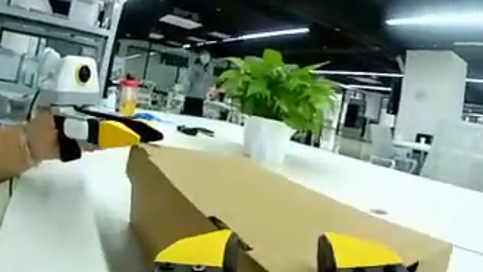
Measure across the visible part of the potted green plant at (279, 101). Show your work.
Physical size ~ 27.3 cm
Opposite edges: (245, 114), (330, 82)
Size in the image = sqrt((330 - 245)**2 + (114 - 82)**2) = 91 px
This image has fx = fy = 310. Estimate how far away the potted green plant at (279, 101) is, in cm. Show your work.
Depth = focal length * physical size / size in the image = 310 * 27.3 / 91 = 93.0 cm
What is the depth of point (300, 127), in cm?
88.3
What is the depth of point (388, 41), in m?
5.077
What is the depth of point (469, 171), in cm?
102.6
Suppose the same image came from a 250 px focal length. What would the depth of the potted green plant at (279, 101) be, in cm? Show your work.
Depth = focal length * physical size / size in the image = 250 * 27.3 / 91 = 75.0 cm
